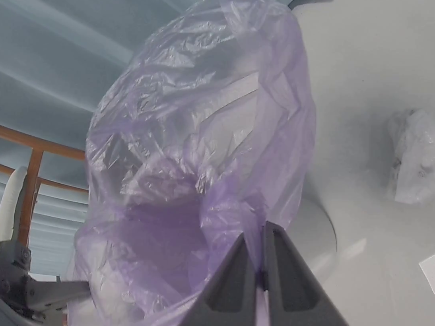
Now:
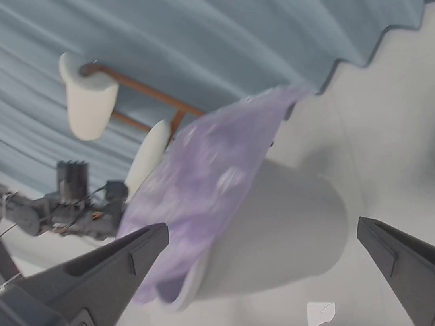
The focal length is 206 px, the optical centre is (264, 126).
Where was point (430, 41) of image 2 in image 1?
[349, 10]
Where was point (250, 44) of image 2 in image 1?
[101, 45]
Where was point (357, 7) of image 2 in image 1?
out of view
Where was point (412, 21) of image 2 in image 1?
out of view
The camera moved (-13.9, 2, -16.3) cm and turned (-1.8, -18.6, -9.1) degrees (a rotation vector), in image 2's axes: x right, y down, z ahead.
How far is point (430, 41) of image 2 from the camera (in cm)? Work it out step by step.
In image 1: (349, 10)
Lens distortion: too large to triangulate
Depth by eye ≈ 47.9 cm
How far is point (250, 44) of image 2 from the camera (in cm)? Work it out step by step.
In image 1: (101, 45)
Lens distortion: too large to triangulate
Depth by eye ≈ 58.0 cm
